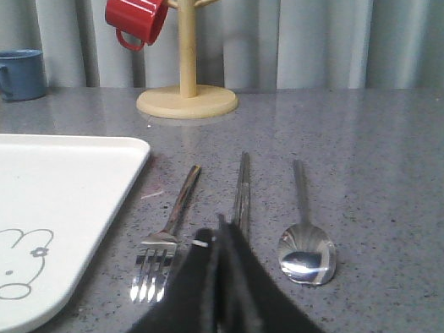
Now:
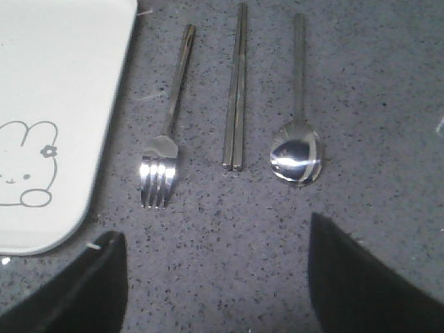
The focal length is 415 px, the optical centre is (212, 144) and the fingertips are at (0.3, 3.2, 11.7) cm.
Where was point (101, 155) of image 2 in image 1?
[93, 254]
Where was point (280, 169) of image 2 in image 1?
[291, 269]
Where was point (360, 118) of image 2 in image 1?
[370, 231]
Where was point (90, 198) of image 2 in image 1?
[72, 289]
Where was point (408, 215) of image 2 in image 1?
out of view
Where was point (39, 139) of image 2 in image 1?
[32, 243]
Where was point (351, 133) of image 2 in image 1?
[363, 242]
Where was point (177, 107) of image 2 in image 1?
[180, 219]
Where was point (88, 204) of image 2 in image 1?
[69, 294]
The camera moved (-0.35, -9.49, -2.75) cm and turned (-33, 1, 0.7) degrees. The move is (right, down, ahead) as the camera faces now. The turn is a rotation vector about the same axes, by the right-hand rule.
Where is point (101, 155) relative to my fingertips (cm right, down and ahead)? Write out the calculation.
Match in image 1: (93, 254)
Lens distortion: small
With the camera's turn undone = (93, 254) rotated by (33, -1, -0.7) degrees = (83, 9)
Disparity in y = 9 - 155 = -146 px
Pixels from centre = 9 - 144 = -135 px
Depth = (focal length × move down - pixels from centre × move ahead) / disparity = (415 × (-9.49) - (-135) × (-2.75)) / (-146) = (-3938.35 - 371.25) / (-146) = -4309.6 / (-146) = 29.5 cm
Right of the camera = (x - centre x) × depth / focal length = (101 - 212) × 29.5 / 415 = -7.9 cm
Down from the camera = (y - centre y) × depth / focal length = (155 - 144) × 29.5 / 415 = 0.8 cm
From the fingertips = (right, down, depth) - fingertips = (-7.9, 0.8, 29.5) - (0.3, 3.2, 11.7) = (-8.2, -2.4, 17.8) cm
If I closed now, would that point be between the fingertips? no
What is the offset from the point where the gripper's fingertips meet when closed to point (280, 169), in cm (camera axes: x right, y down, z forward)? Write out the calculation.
Match in image 1: (291, 269)
Lens distortion: small
With the camera's turn undone = (291, 269) rotated by (33, -1, -0.7) degrees = (283, 22)
Disparity in y = 22 - 169 = -147 px
Pixels from centre = 22 - 144 = -122 px
Depth = (focal length × move down - pixels from centre × move ahead) / disparity = (415 × (-9.49) - (-122) × (-2.75)) / (-147) = (-3938.35 - 335.5) / (-147) = -4273.85 / (-147) = 29.1 cm
Right of the camera = (x - centre x) × depth / focal length = (280 - 212) × 29.1 / 415 = 4.8 cm
Down from the camera = (y - centre y) × depth / focal length = (169 - 144) × 29.1 / 415 = 1.8 cm
From the fingertips = (right, down, depth) - fingertips = (4.8, 1.8, 29.1) - (0.3, 3.2, 11.7) = (4.5, -1.4, 17.4) cm
If I closed now, would that point be between the fingertips? no
